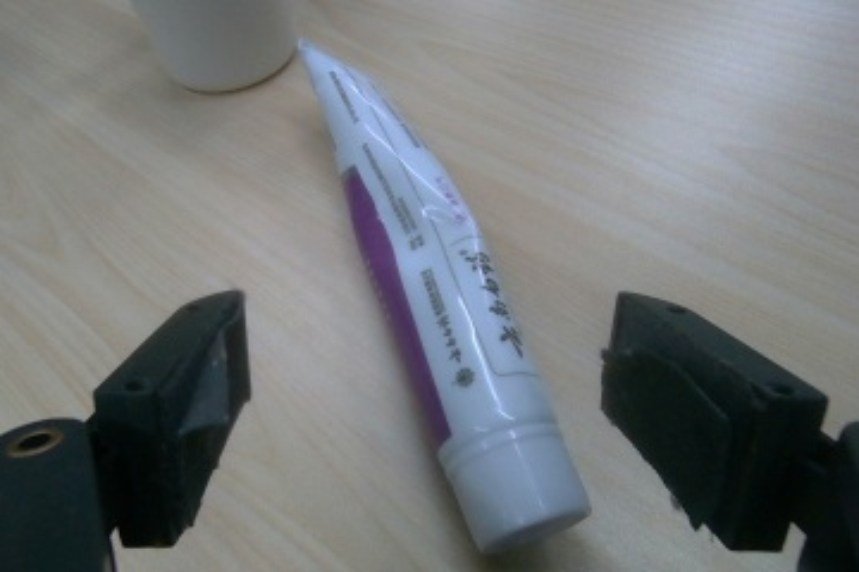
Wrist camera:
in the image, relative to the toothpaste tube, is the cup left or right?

left

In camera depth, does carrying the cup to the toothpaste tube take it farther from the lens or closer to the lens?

closer

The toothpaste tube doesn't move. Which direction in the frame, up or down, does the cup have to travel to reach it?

down

